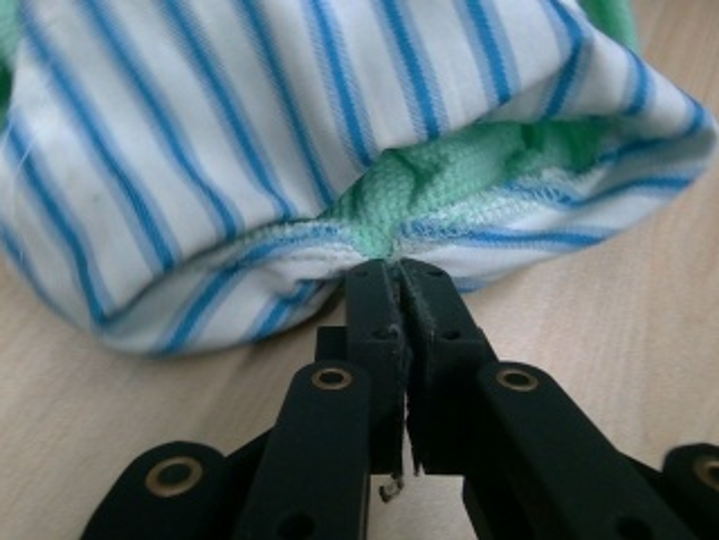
the camera and the point at (x=704, y=316) less than 17 centimeters apart? Yes
If you measured straight from the point at (x=117, y=361) to the point at (x=369, y=286) with a ruler, what would you get? Approximately 5.9 centimeters
How far is the point at (x=598, y=181) from me, looking through this camera? Approximately 10.5 centimeters
Distance of the point at (x=86, y=475) from the lens? Approximately 9.7 centimeters
Compared with the point at (x=248, y=32), is the point at (x=117, y=361) closer to the camera? No
